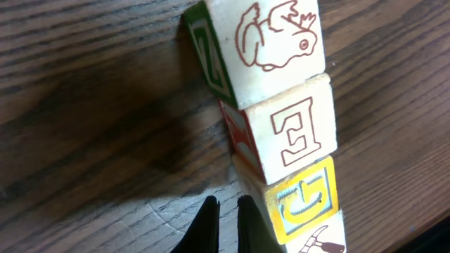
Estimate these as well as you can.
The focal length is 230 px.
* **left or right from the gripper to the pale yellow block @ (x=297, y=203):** right
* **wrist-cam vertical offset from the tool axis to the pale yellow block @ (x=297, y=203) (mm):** up: 9
